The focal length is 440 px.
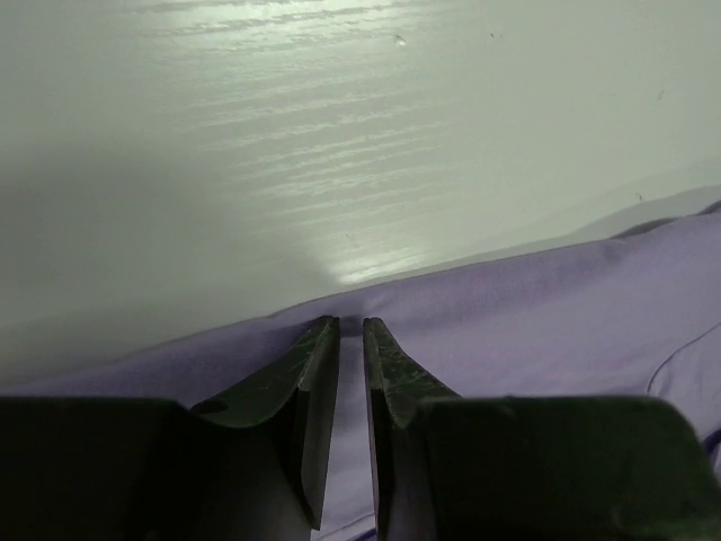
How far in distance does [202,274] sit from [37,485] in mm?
99

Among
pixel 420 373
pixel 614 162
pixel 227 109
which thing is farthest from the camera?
pixel 614 162

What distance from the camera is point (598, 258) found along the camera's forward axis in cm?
19.3

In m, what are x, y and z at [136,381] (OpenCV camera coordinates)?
(-0.069, 0.032, 0.133)

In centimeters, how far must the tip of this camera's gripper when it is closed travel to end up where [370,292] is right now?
1.4

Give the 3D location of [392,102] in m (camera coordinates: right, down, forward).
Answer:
(0.009, -0.053, 0.132)

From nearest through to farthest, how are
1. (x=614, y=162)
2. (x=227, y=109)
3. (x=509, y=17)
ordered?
(x=227, y=109) → (x=509, y=17) → (x=614, y=162)

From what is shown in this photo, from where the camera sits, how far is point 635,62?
166 millimetres

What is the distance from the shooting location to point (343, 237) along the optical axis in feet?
0.457

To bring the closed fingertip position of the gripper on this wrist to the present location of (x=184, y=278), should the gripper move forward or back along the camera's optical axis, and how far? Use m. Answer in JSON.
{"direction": "back", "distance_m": 0.026}

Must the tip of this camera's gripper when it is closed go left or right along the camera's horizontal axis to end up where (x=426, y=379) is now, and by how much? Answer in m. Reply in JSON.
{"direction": "right", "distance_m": 0.019}

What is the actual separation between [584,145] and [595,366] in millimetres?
118

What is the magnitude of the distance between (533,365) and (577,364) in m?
0.029

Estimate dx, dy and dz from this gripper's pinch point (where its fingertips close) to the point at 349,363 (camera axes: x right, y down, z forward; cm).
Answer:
(0.1, 1.5, 1.0)

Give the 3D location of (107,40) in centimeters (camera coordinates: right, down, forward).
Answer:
(-5.9, -5.4, 10.0)

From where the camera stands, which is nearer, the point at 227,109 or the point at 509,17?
the point at 227,109

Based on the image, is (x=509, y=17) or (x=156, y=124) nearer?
(x=156, y=124)

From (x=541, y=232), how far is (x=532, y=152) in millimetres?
32

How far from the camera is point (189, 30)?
0.106m

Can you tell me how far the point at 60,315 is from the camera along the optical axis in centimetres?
11.4

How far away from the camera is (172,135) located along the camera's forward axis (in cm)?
11.1

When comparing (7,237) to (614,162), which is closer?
(7,237)

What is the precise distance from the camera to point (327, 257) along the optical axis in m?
0.139

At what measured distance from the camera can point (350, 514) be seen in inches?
7.27

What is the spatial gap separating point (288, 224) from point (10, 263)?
2.73 inches

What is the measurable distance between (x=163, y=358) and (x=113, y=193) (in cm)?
5.2

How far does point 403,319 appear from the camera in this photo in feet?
0.541
